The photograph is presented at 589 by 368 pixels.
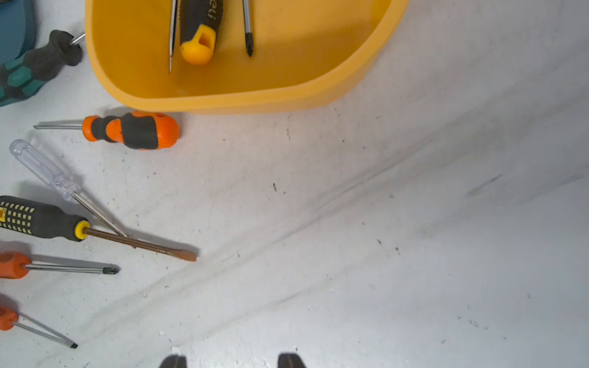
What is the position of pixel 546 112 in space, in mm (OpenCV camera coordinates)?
(116, -32, 182)

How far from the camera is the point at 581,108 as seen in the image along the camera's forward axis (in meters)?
0.18

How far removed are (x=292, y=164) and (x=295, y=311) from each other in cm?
8.3

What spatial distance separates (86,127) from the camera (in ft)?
0.72

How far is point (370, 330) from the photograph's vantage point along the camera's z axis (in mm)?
194

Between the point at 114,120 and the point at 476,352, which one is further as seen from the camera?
the point at 114,120

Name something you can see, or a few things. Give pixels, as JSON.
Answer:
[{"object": "yellow storage box", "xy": [232, 95]}]

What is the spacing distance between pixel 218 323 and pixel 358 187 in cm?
12.2

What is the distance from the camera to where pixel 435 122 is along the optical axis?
7.51 inches

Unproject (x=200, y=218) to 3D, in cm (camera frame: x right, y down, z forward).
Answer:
(-6.6, 2.2, 21.8)

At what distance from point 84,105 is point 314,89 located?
21.3 centimetres

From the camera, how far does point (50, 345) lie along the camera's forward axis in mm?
244

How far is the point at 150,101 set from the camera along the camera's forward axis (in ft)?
0.50

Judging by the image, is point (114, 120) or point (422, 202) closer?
point (422, 202)

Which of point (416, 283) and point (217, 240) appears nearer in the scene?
point (416, 283)

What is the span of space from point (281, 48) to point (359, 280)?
0.14 meters

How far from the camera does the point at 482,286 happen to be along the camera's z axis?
184 millimetres

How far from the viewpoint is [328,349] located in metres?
0.20
